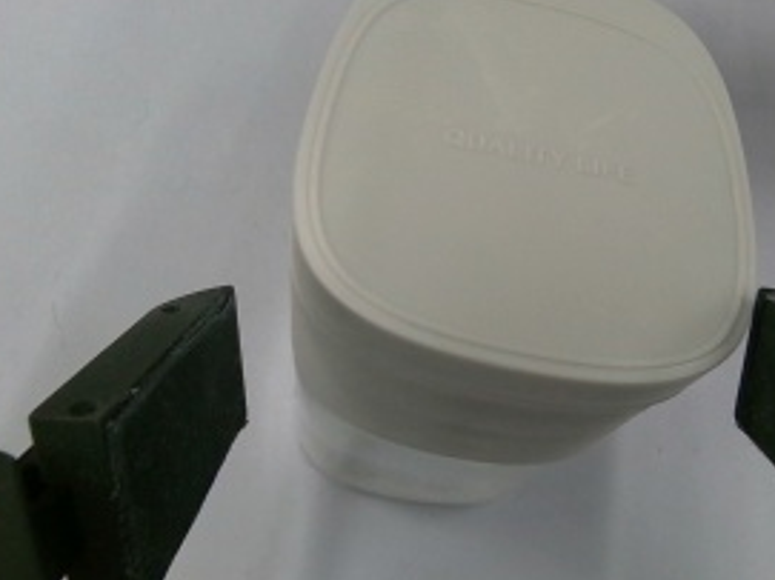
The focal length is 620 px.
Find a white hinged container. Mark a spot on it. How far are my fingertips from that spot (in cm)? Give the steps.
Where the fingertips would meet: at (484, 322), depth: about 11.2 cm
White hinged container: at (524, 218), depth: about 9.8 cm
Ahead = object depth - fingertip depth = 9.8 - 11.2 = -1.4 cm
Right of the fingertips: about 0.5 cm
Down from the fingertips: about -1.7 cm
Straight-line distance = sqrt(ahead^2 + right^2 + down^2) = sqrt((-1.4)^2 + 0.5^2 + (-1.7)^2) = 2.3 cm
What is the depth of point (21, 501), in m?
0.061
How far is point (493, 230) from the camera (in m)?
0.096
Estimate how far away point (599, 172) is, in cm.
10.5
